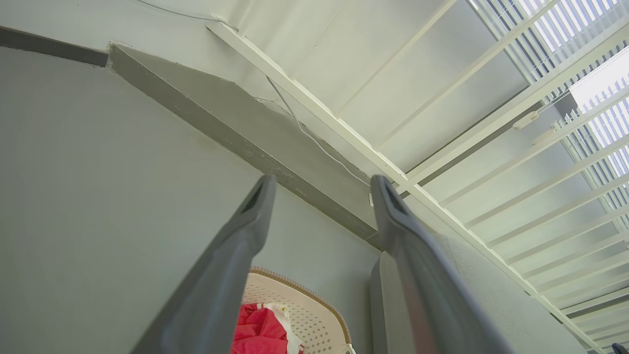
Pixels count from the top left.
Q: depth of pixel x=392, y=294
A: Roughly 0.614 metres from the viewpoint.
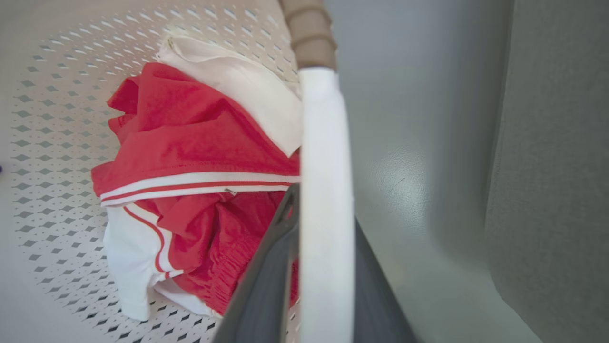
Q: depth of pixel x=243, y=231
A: Roughly 0.168 metres from the viewpoint.
